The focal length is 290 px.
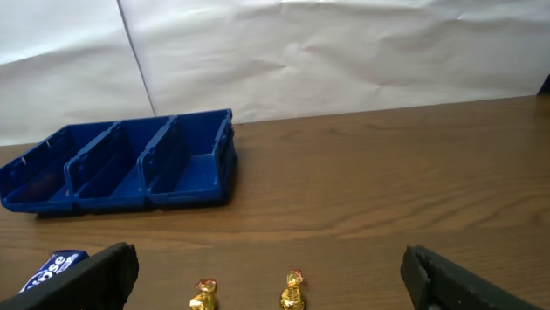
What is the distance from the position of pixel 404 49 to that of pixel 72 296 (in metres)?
0.604

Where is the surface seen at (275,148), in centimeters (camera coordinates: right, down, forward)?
(0.1, -1.2, 51.7)

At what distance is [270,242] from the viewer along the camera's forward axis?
12.78 inches

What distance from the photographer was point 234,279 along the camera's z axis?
28.6 centimetres

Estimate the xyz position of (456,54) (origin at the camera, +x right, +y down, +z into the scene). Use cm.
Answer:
(34.4, -19.1, 54.4)

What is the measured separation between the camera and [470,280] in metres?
0.071

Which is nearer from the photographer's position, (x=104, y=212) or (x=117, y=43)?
(x=104, y=212)

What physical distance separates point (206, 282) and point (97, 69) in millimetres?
508

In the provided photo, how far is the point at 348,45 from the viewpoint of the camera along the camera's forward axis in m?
0.540

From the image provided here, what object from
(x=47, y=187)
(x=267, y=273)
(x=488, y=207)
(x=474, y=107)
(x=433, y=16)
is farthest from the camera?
(x=474, y=107)

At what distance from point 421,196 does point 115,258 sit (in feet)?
1.204

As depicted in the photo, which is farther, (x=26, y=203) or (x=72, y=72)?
(x=72, y=72)

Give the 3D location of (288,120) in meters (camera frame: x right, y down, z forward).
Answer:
(0.029, -0.072, 0.610)

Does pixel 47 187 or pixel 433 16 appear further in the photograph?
pixel 433 16

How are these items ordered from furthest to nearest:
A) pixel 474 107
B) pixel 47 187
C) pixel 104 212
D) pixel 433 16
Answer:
pixel 474 107 → pixel 433 16 → pixel 47 187 → pixel 104 212

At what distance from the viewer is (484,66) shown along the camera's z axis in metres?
0.555

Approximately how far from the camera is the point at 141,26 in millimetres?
529

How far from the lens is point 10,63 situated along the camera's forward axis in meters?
0.570

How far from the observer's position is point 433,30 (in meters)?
0.522

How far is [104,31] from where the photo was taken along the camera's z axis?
53.3cm

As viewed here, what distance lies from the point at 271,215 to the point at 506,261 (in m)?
0.246

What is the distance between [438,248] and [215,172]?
264 mm

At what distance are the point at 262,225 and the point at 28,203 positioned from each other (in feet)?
1.122
